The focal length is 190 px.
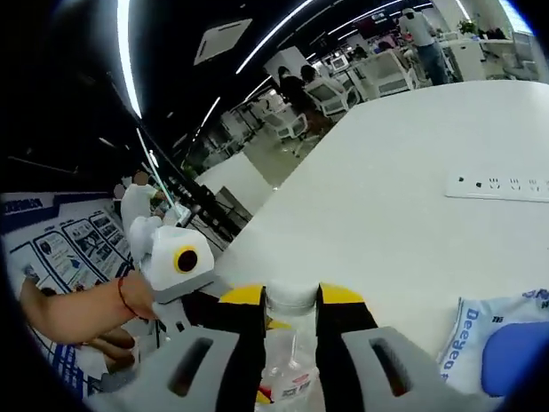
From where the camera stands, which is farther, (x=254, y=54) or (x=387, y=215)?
(x=254, y=54)

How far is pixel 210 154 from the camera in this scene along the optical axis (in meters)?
5.023

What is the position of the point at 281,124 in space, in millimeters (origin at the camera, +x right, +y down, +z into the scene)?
(97, -1338, 2895)

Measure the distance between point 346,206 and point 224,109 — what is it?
546.8 cm

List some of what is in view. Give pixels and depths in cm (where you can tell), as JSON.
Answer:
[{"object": "white power strip", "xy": [508, 185]}, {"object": "white cap", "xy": [290, 299], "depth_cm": 9.8}, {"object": "bottle", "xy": [285, 380]}]

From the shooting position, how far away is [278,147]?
14.071ft

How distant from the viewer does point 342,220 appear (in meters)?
0.305

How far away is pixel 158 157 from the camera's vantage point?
1.571 feet

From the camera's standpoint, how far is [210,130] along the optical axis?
4851 mm

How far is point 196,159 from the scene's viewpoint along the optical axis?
16.137 feet

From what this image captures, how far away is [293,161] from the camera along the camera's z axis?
10.219 feet

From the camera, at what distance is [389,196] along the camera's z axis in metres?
0.266

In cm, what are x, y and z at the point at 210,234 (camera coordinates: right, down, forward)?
(-58.4, 26.2, 162.0)

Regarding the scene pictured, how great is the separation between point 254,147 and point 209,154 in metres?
1.323

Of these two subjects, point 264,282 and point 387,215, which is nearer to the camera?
point 387,215

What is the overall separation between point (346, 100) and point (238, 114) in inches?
142.10

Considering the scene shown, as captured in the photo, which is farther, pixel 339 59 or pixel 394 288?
pixel 339 59

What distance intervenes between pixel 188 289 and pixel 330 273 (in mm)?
184
